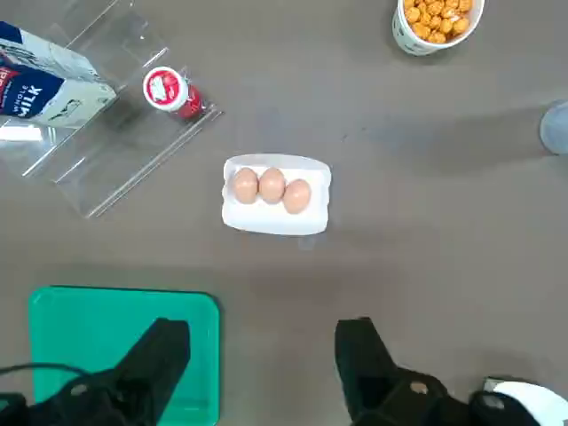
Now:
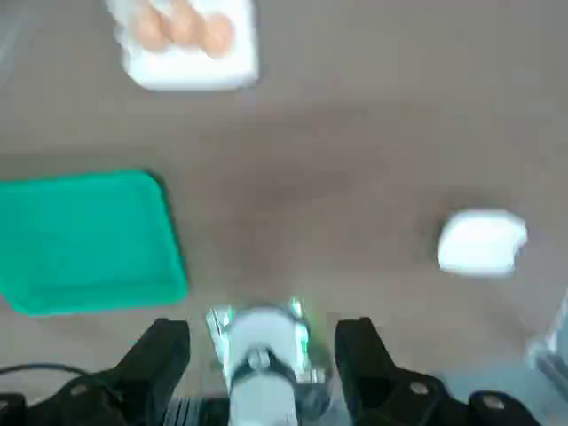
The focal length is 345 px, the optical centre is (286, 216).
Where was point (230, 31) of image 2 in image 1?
[308, 194]
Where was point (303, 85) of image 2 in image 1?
[359, 240]
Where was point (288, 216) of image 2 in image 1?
[330, 355]
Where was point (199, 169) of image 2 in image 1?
[256, 298]
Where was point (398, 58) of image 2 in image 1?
[442, 228]
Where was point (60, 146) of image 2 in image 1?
[141, 262]
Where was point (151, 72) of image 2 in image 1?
[238, 216]
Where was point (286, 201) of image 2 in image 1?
[330, 339]
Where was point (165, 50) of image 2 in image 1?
[253, 202]
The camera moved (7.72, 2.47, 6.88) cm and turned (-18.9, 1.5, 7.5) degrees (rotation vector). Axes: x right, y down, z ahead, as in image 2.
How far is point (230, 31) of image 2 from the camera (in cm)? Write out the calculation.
In image 1: (308, 194)
Lens distortion: small
Corrected for the turn = (308, 194) rotated by (18.9, -1.5, -7.5) degrees = (289, 71)
Parallax in x = 289 − 230 = 59 px
Pixels from centre = 289 − 286 = 3 px
Depth = (focal length × move right − pixels from centre × move ahead) ÷ parallax = (345 × 7.72 − 3 × 6.88) ÷ 59 = (2663.4 − 20.64) ÷ 59 = 2642.76 ÷ 59 = 44.8 cm
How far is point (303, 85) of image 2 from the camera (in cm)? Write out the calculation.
In image 1: (359, 240)
Lens distortion: small
Corrected for the turn = (359, 240) rotated by (18.9, -1.5, -7.5) degrees = (347, 115)
Parallax in x = 347 − 303 = 44 px
Pixels from centre = 347 − 286 = 61 px
Depth = (focal length × move right − pixels from centre × move ahead) ÷ parallax = (345 × 7.72 − 61 × 6.88) ÷ 44 = (2663.4 − 419.68) ÷ 44 = 2243.72 ÷ 44 = 51.0 cm
